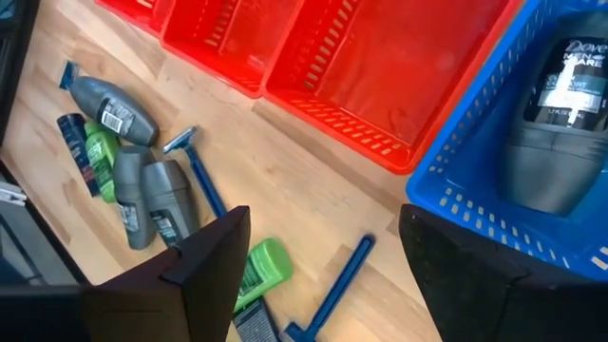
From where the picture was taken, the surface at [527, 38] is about 17 cm away.
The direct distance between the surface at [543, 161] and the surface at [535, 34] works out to 8 cm.
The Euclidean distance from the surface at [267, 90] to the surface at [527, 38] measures 15 cm.
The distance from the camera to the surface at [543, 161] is 15 cm.
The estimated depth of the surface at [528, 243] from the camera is 18 cm.
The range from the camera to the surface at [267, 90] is 21 cm.
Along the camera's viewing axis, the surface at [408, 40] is 22 cm out.
